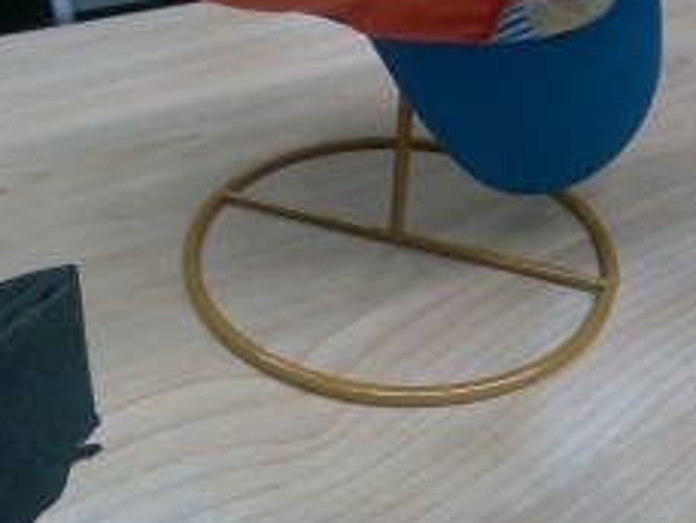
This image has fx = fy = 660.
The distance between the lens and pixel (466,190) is 285 mm.
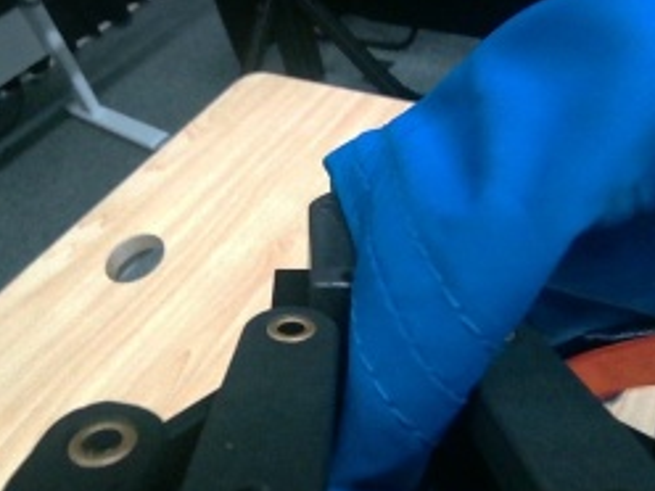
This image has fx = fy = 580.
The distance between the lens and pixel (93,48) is 2204 mm.
